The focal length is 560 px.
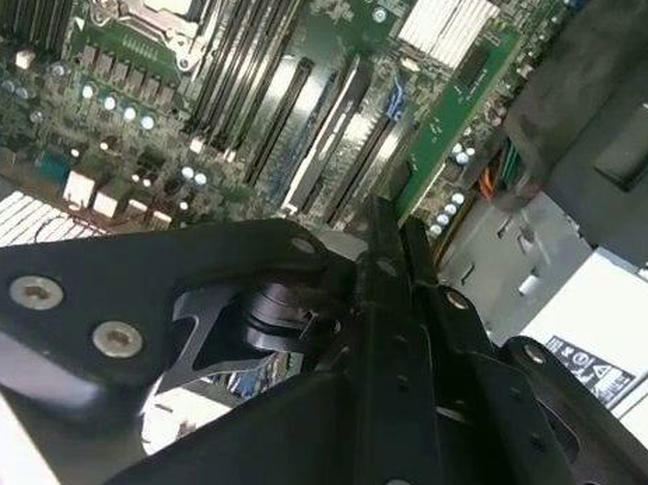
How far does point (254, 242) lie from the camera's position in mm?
111

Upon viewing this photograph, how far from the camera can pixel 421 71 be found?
0.341m

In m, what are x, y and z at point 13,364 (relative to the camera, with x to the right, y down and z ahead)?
(-0.039, 0.015, 0.070)

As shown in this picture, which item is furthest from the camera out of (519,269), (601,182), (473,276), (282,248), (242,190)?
(242,190)

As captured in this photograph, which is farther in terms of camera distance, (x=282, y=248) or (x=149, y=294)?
(x=282, y=248)

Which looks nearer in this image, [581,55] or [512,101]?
[581,55]

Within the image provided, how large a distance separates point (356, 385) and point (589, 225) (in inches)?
7.23

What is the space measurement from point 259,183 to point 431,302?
276 millimetres

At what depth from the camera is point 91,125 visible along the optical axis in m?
0.381

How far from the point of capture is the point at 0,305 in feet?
0.236

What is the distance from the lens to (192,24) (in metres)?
0.335

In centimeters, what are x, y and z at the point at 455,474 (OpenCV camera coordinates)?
(2.0, 3.5, 8.1)

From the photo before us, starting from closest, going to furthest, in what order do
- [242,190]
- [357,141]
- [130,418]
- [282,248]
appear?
[130,418] → [282,248] → [357,141] → [242,190]

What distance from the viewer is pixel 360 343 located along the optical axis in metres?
0.092

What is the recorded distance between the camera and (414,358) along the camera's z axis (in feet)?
0.300

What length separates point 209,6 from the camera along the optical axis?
33.2cm

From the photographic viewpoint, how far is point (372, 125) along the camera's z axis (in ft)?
1.173

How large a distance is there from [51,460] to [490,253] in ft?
0.941

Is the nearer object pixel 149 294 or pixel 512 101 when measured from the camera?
pixel 149 294

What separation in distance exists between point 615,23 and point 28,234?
1.117ft

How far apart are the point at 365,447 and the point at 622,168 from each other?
20.2 centimetres

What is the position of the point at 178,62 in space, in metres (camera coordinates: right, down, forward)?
(-0.090, -0.112, 0.353)

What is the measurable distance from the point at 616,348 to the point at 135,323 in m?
0.239
